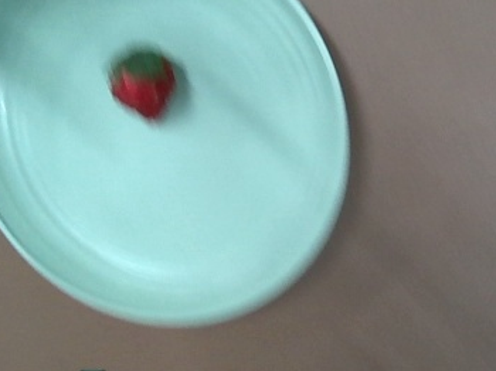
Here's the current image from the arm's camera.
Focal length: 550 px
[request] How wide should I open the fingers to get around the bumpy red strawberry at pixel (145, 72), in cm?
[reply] Around 2.9 cm.
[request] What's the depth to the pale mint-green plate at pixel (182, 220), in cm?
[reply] Around 29.7 cm.
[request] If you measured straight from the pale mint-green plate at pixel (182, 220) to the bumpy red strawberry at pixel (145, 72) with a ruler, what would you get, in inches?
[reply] Around 3.2 in.
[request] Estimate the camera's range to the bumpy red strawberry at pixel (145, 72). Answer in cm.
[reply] Around 25.9 cm.
